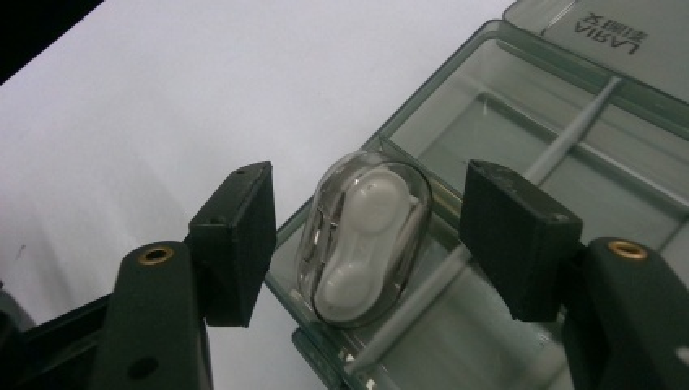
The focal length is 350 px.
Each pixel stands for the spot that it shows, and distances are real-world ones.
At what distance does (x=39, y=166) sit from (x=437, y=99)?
25.9 centimetres

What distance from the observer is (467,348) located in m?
0.13

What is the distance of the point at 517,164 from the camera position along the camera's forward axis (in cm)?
15.3

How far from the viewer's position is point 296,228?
0.420 ft

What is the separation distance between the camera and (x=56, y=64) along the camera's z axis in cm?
27.6

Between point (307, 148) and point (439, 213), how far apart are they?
0.07m

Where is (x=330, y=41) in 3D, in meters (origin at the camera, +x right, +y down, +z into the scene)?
(-0.007, -0.092, 0.209)

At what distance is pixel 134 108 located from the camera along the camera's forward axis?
0.23 m

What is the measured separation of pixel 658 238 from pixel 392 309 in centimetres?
10.3

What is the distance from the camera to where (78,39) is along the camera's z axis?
0.922ft

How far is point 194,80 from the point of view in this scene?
0.23 m

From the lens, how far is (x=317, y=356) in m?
0.11

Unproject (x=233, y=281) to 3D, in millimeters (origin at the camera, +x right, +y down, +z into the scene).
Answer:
(-23, 18, 75)

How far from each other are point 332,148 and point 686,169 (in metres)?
0.15

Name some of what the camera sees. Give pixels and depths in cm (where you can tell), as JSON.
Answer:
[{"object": "thin pale rod", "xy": [582, 122], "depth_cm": 13.8}, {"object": "clear oval case", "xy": [363, 239]}]

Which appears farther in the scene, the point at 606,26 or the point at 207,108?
the point at 207,108

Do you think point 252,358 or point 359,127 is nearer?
point 252,358

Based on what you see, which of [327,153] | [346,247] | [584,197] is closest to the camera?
[346,247]
